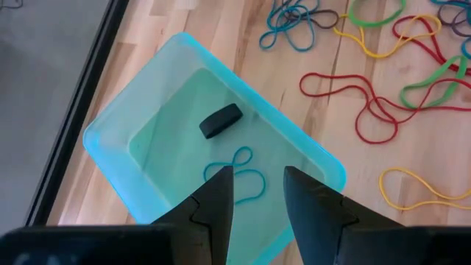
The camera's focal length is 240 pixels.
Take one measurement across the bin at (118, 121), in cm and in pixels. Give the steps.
Physical size ≈ 26.4 cm
Opposite edges: (121, 92), (293, 237)
Apparent size = √((293 - 121)² + (237 - 92)²) = 225 px
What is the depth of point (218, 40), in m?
0.347
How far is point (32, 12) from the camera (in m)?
1.846
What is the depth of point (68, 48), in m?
1.665
